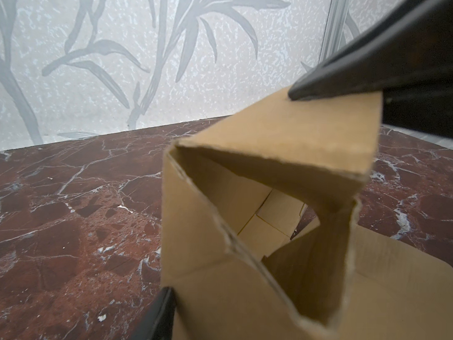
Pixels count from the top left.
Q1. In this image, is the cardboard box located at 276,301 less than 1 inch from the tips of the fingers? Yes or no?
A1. no

